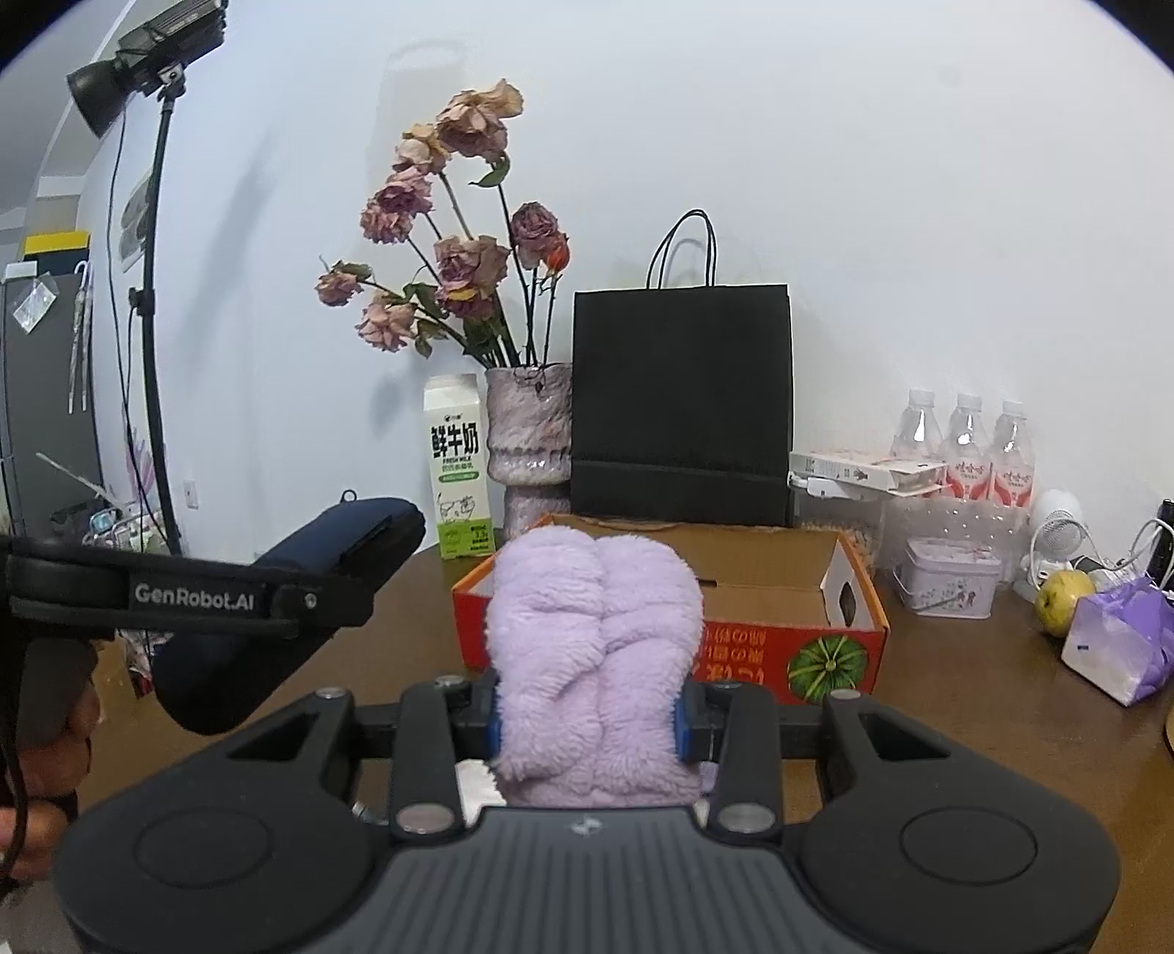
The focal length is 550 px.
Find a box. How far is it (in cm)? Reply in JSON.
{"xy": [450, 395], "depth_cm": 65.6}
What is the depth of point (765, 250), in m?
0.582
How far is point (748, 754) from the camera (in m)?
0.071
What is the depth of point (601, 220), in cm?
65.5
